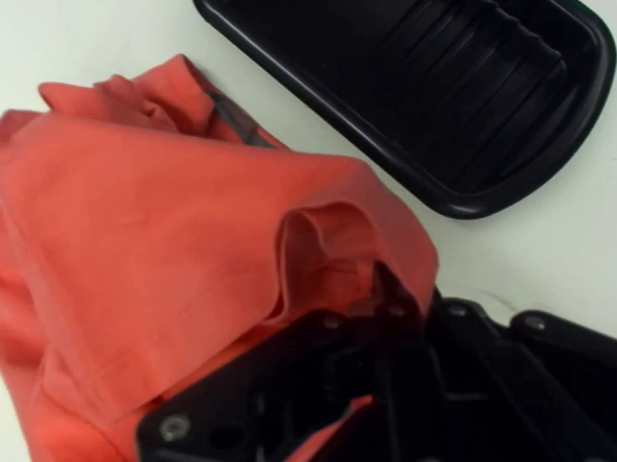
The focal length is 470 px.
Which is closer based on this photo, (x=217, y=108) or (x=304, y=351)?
(x=304, y=351)

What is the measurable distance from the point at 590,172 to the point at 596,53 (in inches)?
2.78

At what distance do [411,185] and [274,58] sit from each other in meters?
0.107

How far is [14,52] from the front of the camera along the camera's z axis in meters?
0.314

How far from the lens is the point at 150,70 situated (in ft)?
0.966

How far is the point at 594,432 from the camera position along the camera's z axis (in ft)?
0.248

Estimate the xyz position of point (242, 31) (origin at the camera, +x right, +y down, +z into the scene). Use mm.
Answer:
(-38, -115, 272)

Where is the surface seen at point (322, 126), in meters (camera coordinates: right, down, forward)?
(0.009, -0.068, 0.304)

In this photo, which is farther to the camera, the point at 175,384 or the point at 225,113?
the point at 225,113

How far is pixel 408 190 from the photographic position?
10.71 inches

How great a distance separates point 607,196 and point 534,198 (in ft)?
0.147

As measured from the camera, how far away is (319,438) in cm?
11.6

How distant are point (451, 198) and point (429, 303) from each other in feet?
0.455

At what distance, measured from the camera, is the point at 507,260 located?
28.9 cm

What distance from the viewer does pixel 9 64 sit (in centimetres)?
31.3

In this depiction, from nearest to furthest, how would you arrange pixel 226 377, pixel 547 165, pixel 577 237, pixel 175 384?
pixel 226 377 < pixel 175 384 < pixel 547 165 < pixel 577 237

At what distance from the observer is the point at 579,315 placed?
0.284 metres

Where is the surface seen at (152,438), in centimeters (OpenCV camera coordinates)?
(-2.7, 3.7, 8.3)

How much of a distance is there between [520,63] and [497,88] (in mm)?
22

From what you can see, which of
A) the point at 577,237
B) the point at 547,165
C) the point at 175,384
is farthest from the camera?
the point at 577,237

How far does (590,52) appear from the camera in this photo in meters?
0.274
